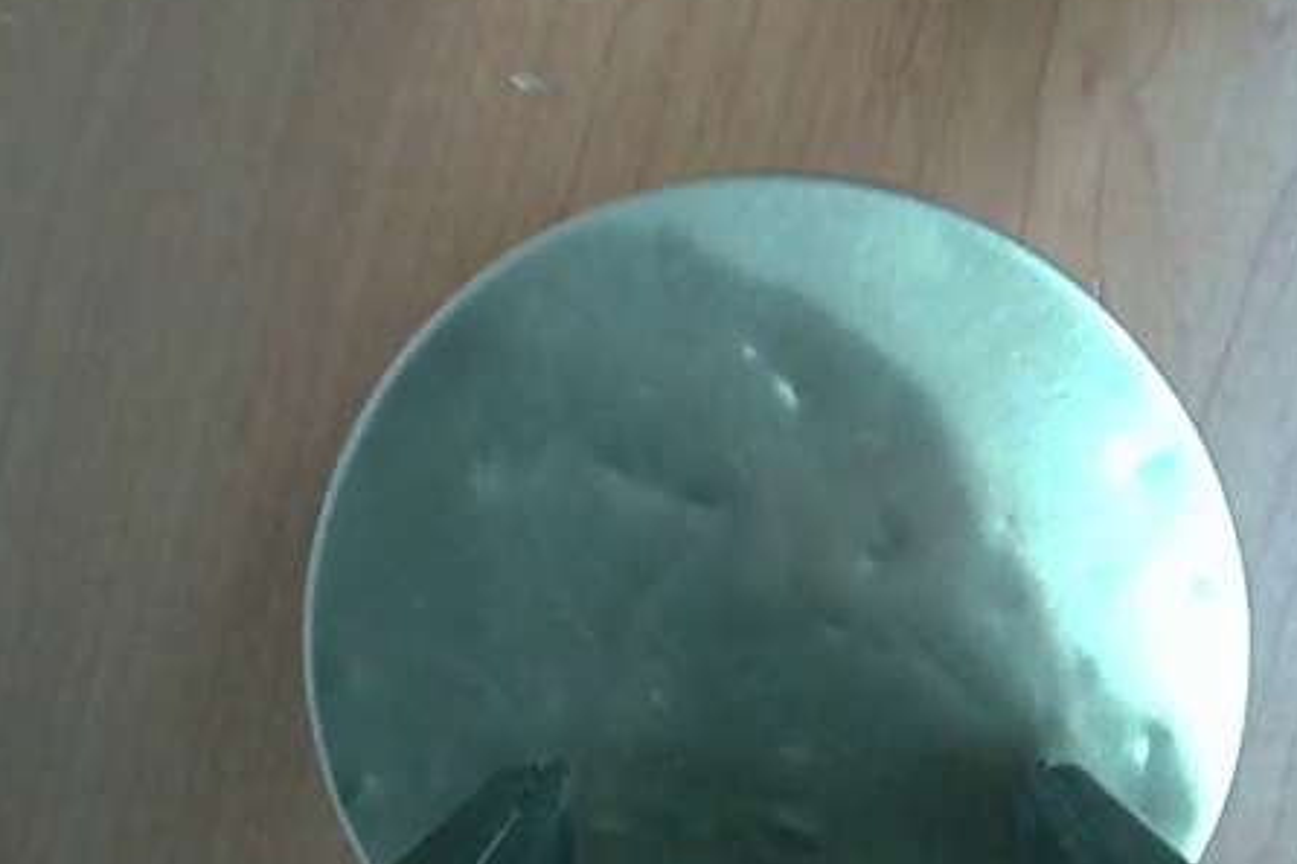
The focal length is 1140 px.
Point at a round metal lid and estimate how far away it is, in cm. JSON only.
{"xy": [766, 501], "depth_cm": 9.7}
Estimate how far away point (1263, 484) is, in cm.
16.2
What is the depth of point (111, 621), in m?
0.170
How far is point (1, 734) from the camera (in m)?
0.172
